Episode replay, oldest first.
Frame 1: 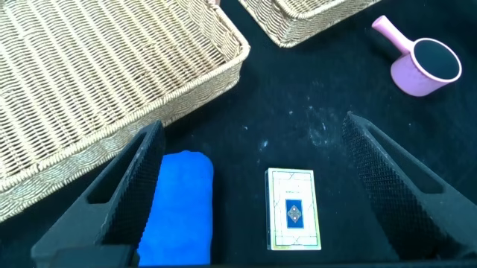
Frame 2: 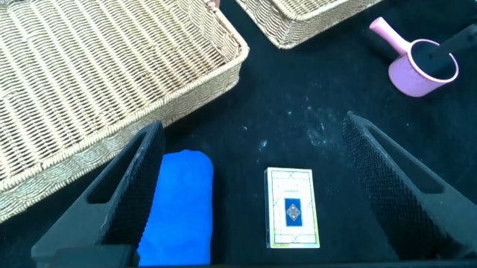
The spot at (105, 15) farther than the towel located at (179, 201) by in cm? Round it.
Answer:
13 cm farther.
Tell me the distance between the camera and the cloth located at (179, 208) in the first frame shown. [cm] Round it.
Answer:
The depth is 24 cm.
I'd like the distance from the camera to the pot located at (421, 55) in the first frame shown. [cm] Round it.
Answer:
38 cm or so.
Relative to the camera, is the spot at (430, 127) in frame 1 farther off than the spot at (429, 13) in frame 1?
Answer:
No
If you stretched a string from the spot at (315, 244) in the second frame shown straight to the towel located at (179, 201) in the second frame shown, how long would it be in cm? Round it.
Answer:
I'd say 17 cm.
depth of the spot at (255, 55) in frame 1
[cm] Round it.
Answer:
Maybe 39 cm.
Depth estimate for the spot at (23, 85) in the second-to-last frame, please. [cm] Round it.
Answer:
Close to 31 cm.
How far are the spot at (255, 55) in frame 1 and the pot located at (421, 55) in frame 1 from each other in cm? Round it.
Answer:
Around 27 cm, point to point.
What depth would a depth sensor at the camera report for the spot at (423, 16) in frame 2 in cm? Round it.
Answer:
52 cm.
